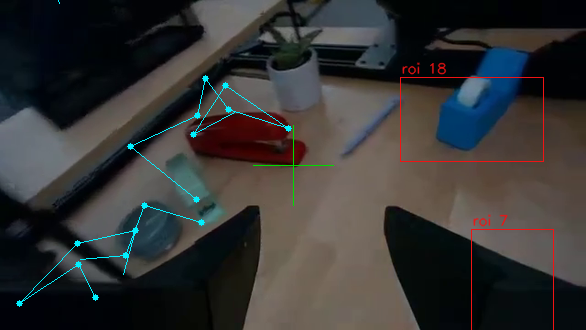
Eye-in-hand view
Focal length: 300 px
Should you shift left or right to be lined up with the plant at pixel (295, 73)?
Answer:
The plant at pixel (295, 73)? left.
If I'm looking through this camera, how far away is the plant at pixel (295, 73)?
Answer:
The plant at pixel (295, 73) sits about 42.5 cm away.
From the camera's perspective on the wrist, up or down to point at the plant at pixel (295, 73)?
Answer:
Move up in the image.
